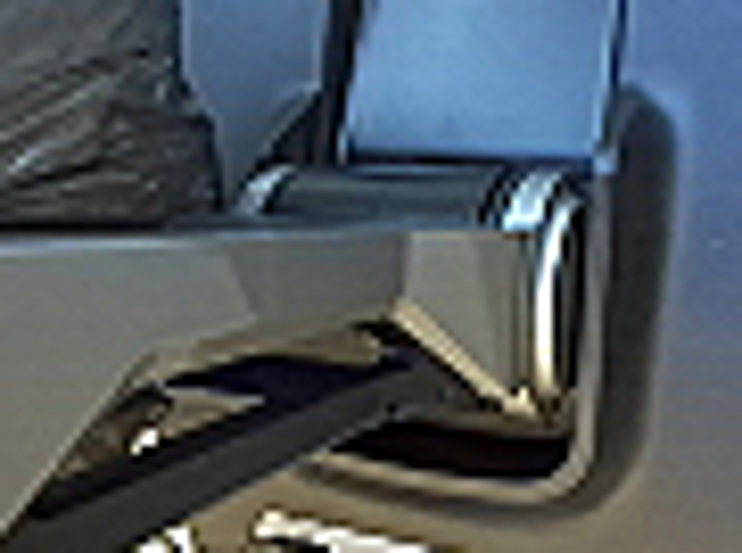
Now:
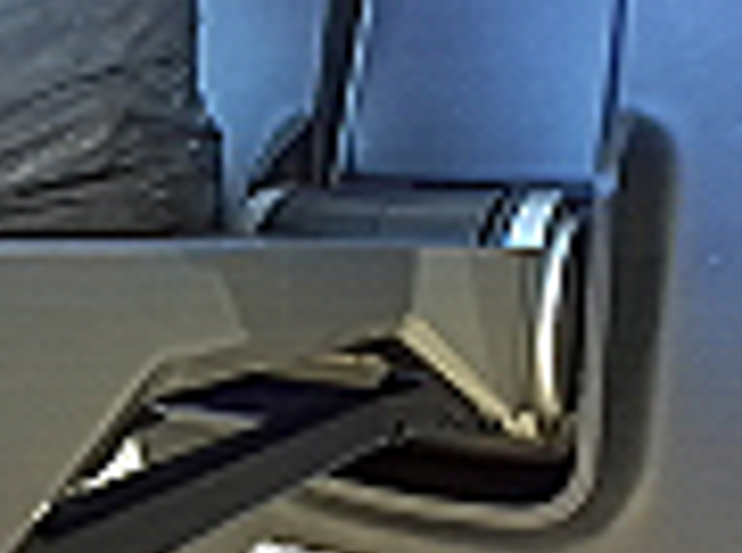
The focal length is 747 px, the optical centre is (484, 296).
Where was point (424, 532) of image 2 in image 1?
[429, 507]
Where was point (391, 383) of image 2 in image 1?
[378, 364]
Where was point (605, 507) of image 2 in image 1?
[604, 482]
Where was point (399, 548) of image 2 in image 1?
[405, 523]
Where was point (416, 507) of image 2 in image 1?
[421, 483]
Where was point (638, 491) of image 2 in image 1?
[636, 469]
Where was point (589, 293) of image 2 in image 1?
[589, 270]
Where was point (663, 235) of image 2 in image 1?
[657, 215]
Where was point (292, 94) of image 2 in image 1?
[296, 87]
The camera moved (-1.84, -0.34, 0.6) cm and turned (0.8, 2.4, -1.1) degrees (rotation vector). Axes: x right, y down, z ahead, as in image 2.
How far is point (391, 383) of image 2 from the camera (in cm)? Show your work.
Same point in image 1: (378, 364)
Lens distortion: small
Without the rotation = (378, 364) rotated by (-0.8, -2.4, 1.1) degrees = (344, 373)
Disparity in x = 344 - 391 = -47 px
Pixels from centre = 344 - 484 = -140 px
Depth = (focal length * move right - pixels from centre * move ahead) / disparity = (747 * (-1.84) - (-140) * 0.6) / (-47) = (-1374.48 - (-84)) / (-47) = -1290.48 / (-47) = 27.5 cm
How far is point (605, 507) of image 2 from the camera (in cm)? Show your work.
Same point in image 1: (604, 482)
Lens distortion: small
Without the rotation = (604, 482) rotated by (-0.8, -2.4, 1.1) degrees = (569, 494)
Disparity in x = 569 - 605 = -36 px
Pixels from centre = 569 - 484 = 85 px
Depth = (focal length * move right - pixels from centre * move ahead) / disparity = (747 * (-1.84) - 85 * 0.6) / (-36) = (-1374.48 - 51) / (-36) = -1425.48 / (-36) = 39.6 cm
